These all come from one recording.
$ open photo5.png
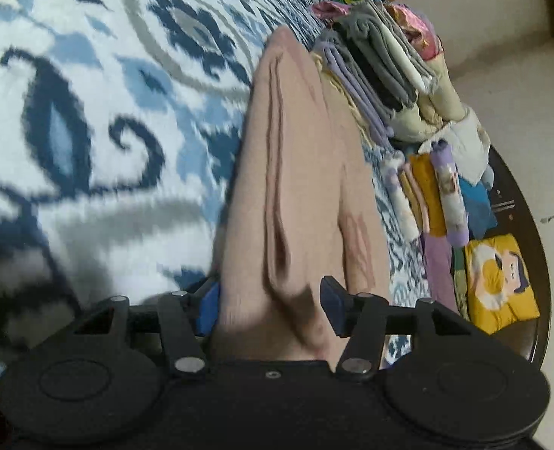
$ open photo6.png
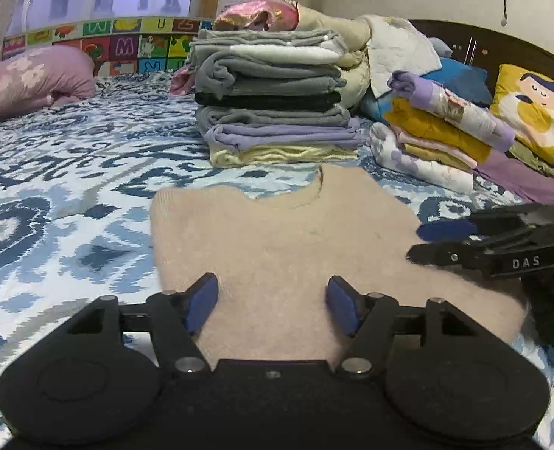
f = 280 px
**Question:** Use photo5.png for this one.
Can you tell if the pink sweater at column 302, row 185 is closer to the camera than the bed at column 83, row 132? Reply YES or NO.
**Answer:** NO

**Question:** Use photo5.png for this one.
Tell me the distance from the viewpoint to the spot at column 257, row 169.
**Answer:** 17.4 centimetres

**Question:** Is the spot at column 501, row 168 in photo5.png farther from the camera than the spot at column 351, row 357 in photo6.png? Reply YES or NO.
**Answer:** YES

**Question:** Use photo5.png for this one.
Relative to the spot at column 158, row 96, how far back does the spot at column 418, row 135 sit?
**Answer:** 82.1 centimetres

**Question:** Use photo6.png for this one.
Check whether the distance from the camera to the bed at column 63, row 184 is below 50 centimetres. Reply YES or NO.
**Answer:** YES

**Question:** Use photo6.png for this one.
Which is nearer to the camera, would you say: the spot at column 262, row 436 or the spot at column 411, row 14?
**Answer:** the spot at column 262, row 436

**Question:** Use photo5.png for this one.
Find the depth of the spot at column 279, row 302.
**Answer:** 14.6 centimetres

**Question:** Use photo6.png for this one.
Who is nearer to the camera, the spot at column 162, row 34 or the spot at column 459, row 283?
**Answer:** the spot at column 459, row 283

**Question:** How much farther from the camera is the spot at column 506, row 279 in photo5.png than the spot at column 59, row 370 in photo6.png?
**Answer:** 72.4 centimetres

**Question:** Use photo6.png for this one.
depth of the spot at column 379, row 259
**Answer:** 19.4 centimetres

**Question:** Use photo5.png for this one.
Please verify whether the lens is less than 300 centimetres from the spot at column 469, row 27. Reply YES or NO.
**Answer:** YES

